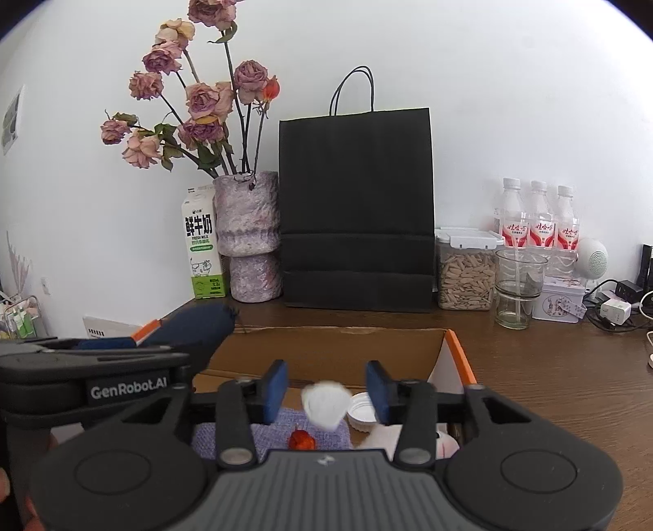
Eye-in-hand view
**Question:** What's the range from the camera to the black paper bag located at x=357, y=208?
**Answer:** Around 46 cm

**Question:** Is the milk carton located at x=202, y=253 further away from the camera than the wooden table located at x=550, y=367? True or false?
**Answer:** True

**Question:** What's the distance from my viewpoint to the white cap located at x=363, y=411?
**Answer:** Around 25 cm

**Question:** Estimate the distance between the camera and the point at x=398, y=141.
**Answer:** Around 41 cm

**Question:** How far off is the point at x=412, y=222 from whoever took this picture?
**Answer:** Around 44 cm

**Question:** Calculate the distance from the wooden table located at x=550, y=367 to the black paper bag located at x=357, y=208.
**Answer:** Around 36 cm

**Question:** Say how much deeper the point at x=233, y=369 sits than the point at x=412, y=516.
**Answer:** Around 29 cm

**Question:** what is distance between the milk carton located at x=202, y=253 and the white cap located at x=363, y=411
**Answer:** Around 47 cm

